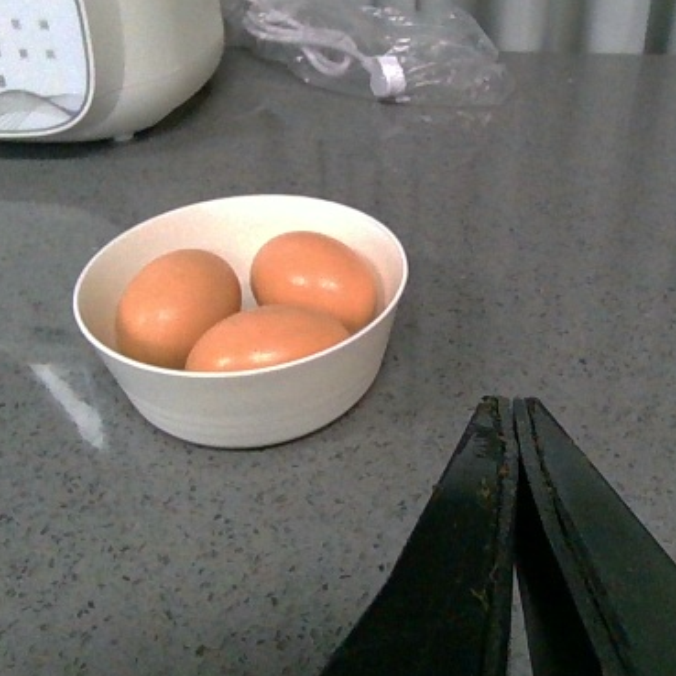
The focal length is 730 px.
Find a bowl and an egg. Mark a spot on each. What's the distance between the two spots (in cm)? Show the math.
Bowl: pixel (268, 405), depth ≈ 23.3 cm
Egg: pixel (305, 268), depth ≈ 28.2 cm
Difference across the image ≈ 4.3 cm
Depth difference = 28.2 - 23.3 = 4.9 cm
Distance = √(difference across the image² + depth difference²) = √(4.3² + 4.9²) = 6.5 cm
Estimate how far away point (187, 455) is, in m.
0.253
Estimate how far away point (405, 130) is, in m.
0.519
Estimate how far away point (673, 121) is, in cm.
54.6
